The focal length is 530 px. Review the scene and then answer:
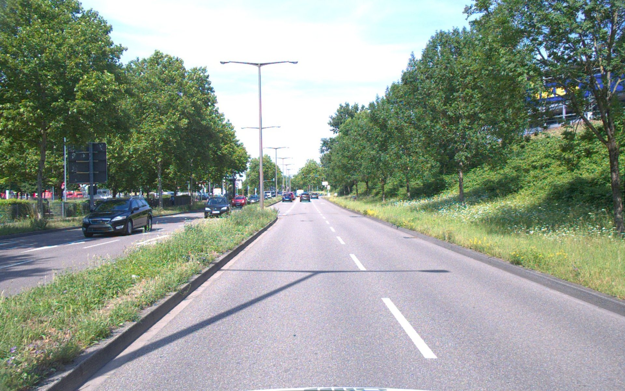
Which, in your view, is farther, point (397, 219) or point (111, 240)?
point (397, 219)

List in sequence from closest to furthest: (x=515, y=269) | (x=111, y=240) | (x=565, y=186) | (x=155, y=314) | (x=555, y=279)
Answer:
(x=155, y=314)
(x=555, y=279)
(x=515, y=269)
(x=111, y=240)
(x=565, y=186)

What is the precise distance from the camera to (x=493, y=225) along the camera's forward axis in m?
18.5

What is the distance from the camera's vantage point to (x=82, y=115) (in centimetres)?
2842

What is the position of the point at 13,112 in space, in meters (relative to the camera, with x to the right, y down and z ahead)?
(-15.22, -3.80, 26.34)

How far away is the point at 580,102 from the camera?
53.0 ft

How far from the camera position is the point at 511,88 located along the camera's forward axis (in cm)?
1373

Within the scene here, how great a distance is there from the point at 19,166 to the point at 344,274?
159 ft

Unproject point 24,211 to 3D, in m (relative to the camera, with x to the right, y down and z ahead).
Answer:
(-23.18, 1.46, 41.61)

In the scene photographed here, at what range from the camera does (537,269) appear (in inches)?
397

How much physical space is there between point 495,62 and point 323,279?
25.3 ft

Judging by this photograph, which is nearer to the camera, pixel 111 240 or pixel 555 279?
pixel 555 279

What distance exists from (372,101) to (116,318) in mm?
41112

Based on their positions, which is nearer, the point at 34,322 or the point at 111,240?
the point at 34,322

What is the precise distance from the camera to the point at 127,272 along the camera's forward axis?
851 centimetres

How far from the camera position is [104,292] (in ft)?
21.9

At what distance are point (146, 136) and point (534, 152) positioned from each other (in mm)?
36870

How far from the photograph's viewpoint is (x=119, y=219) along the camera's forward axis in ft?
71.3

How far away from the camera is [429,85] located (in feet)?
87.7

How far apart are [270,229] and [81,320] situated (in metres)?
19.0

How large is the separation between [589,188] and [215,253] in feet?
48.8

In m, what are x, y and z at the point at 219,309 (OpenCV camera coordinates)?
(-1.33, 1.52, 7.12)

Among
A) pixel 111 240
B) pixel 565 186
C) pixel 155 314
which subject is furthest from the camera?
pixel 565 186
